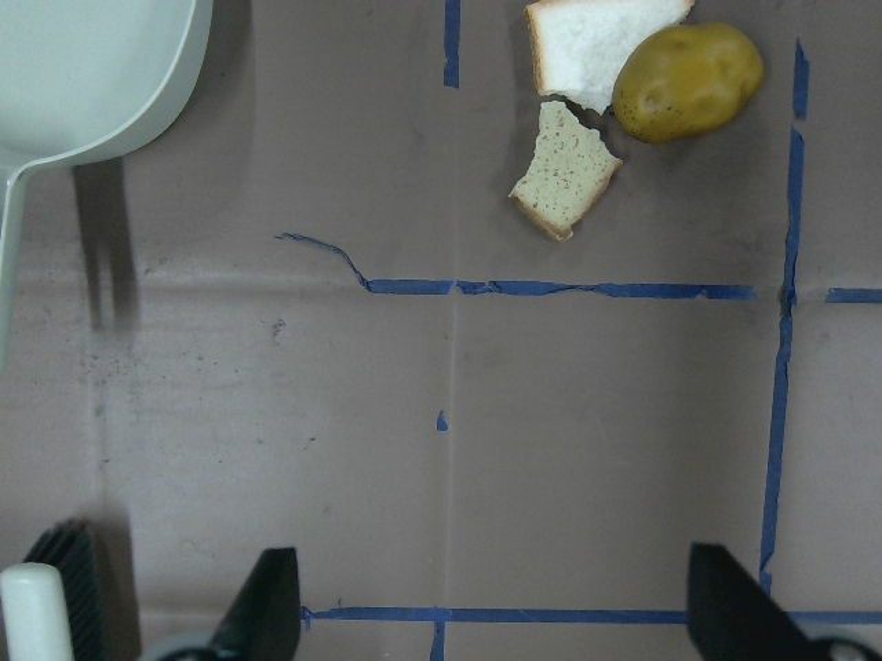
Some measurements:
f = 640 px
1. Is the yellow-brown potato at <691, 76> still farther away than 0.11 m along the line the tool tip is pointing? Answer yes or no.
yes
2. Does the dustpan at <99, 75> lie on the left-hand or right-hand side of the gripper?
left
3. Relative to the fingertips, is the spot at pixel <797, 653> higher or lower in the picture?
lower
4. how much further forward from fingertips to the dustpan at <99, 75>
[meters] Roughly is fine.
0.29 m
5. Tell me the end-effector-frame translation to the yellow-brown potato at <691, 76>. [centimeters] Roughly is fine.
right by 13 cm, up by 18 cm, forward by 24 cm
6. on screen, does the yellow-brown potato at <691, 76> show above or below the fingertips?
above
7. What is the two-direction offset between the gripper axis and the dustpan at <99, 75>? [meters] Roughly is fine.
left by 0.24 m, up by 0.20 m
